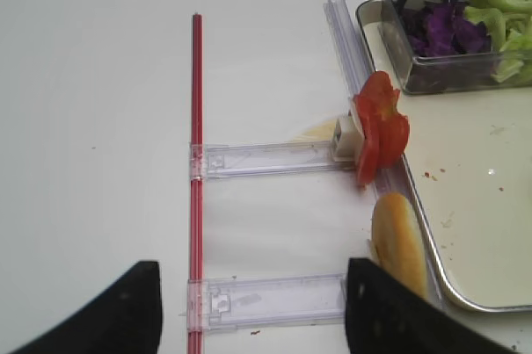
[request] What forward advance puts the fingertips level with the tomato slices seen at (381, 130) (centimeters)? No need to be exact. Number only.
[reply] 25
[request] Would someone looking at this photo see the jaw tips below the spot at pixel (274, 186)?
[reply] yes
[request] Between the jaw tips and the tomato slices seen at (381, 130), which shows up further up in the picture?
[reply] the tomato slices seen at (381, 130)
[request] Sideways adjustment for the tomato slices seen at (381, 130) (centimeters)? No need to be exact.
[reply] right 11
